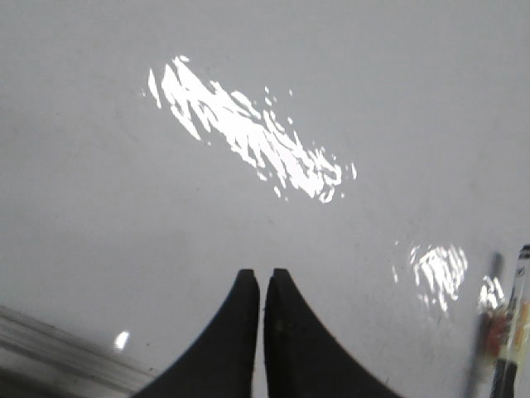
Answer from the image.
Question: image from the wrist: is it up or down to get on the marker
Answer: Down, in the image.

Question: Which direction and how far sideways to align the fingertips with the marker, in millimeters?
Answer: 173 millimetres right, more or less.

Question: How far ahead of the fingertips, along the approach axis, is the marker, in millimeters?
Answer: Around 127 millimetres to go.

